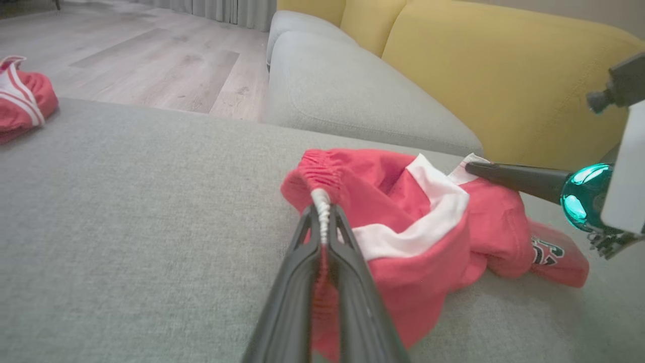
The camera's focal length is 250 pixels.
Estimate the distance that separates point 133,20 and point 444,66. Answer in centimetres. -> It's about 261.5 centimetres.
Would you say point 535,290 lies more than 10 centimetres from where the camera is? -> Yep.
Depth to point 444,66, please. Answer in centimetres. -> Close to 91.7 centimetres.
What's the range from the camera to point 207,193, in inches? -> Roughly 8.0 inches from the viewpoint.
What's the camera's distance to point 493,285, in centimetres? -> The depth is 20.0 centimetres.
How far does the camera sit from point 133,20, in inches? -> That's 80.5 inches.
